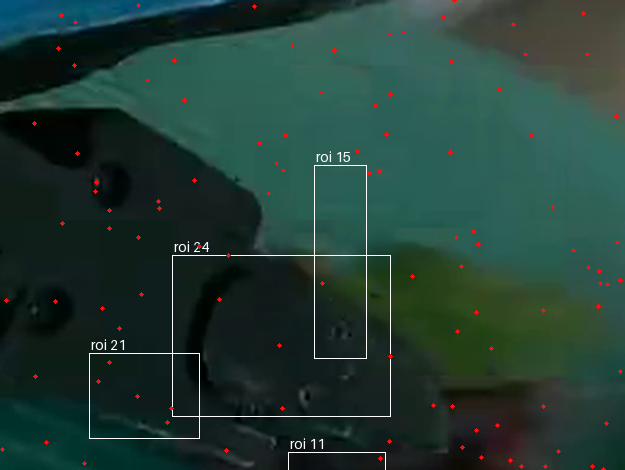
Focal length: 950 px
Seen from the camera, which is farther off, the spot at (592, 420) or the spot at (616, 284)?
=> the spot at (616, 284)
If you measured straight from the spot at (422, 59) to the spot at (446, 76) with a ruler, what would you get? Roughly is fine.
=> about 14 millimeters
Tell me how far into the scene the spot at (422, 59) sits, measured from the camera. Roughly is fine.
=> about 453 millimeters
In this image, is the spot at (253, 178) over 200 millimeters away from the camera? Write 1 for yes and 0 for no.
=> 1
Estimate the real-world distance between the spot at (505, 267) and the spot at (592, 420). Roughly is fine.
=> about 69 millimeters
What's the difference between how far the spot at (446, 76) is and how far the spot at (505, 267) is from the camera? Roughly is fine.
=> about 77 millimeters
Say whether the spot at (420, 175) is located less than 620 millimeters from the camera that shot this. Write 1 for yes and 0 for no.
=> 1
